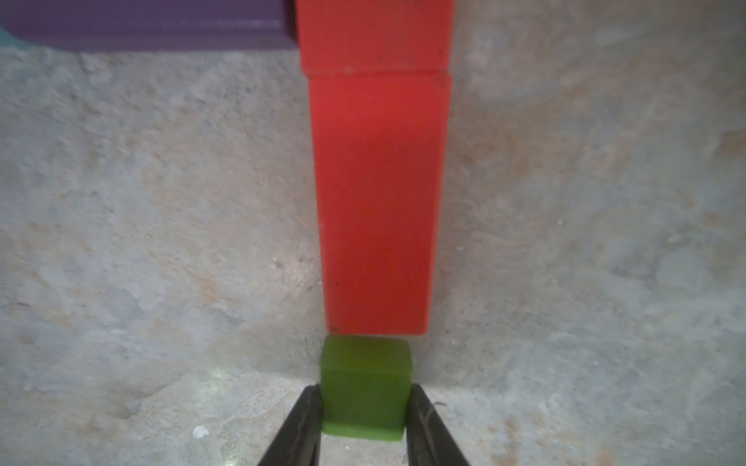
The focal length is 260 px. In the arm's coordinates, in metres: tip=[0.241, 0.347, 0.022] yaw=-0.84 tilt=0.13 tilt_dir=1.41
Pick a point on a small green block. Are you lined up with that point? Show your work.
Small green block: pixel (365, 387)
Going straight down, the gripper lands at: (364, 393)
Gap right in the image ≈ 0.001 m
Gap up in the image ≈ 0.010 m
Image right, in the arm's axes = (cos(yaw), sin(yaw)) = (cos(-0.84), sin(-0.84)) = (0.667, -0.745)
Image up, in the arm's axes = (-sin(yaw), cos(yaw)) = (0.745, 0.667)
Move = gap right × image right + gap up × image up = 0.001 × (0.667, -0.745) + 0.010 × (0.745, 0.667) = (0.008, 0.006) m
Goal = tip + move = (0.241, 0.347) + (0.008, 0.006) = (0.249, 0.353) m
Distance to move = √(0.008² + 0.006²) = 0.010 m
Lined up (within 0.02 m)? 0.010 < 0.02, so yes
